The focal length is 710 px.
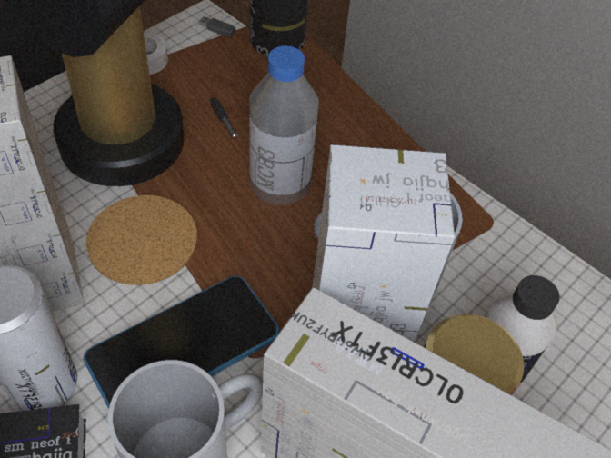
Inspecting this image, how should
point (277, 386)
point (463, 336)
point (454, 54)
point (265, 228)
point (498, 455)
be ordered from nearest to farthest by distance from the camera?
point (498, 455), point (277, 386), point (463, 336), point (265, 228), point (454, 54)

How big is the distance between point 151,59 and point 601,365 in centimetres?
54.9

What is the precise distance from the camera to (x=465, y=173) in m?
1.192

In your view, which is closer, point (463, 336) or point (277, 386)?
point (277, 386)

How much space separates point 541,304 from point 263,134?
27.4 centimetres

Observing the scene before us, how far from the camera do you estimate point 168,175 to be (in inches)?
27.95

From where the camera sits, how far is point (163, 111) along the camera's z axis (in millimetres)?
715

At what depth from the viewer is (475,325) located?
1.603 ft

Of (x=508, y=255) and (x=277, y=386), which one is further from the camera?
(x=508, y=255)

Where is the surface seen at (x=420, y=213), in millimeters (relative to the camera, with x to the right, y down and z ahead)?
(68, -9, 423)

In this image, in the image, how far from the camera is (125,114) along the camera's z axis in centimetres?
65.8

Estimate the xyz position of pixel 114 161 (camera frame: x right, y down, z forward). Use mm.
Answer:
(-180, -64, 670)

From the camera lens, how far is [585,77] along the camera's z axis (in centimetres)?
92.8

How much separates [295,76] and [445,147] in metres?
0.647

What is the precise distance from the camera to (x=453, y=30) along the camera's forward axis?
1041 millimetres

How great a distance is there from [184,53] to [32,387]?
44.7 cm

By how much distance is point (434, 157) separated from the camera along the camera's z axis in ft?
1.479
